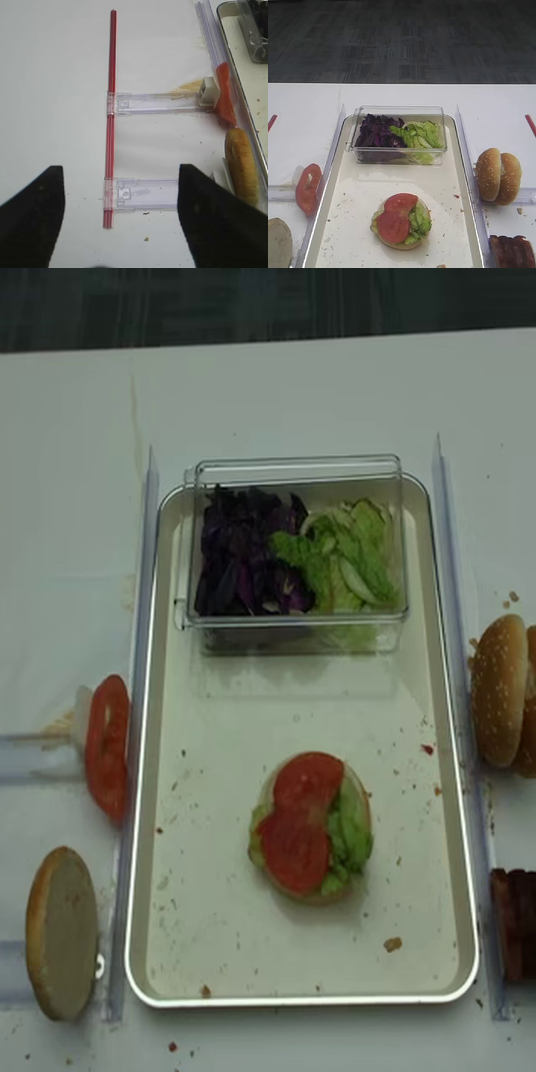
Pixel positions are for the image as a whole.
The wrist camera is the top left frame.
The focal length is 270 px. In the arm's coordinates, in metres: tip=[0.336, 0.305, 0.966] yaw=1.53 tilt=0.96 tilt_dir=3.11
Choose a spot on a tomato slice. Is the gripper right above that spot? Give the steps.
Tomato slice: pixel (225, 91)
Spot straight below the gripper: (123, 255)
Error right in the picture ≈ 0.135 m
Error up in the picture ≈ 0.180 m
Picture right, in the arm's axes = (cos(yaw), sin(yaw)) = (cos(1.53), sin(1.53)) = (0.041, 0.999)
Picture up, in the arm's axes = (-sin(yaw), cos(yaw)) = (-0.999, 0.041)
Move = error right × picture right + error up × picture up = 0.135 × (0.041, 0.999) + 0.180 × (-0.999, 0.041) = (-0.174, 0.142) m
Target = tip + move = (0.336, 0.305) + (-0.174, 0.142) = (0.162, 0.447) m
Length of the move = √((-0.174)² + 0.142²) = 0.225 m
Lined up (within 0.02 m)? 0.225 ≥ 0.02, so no
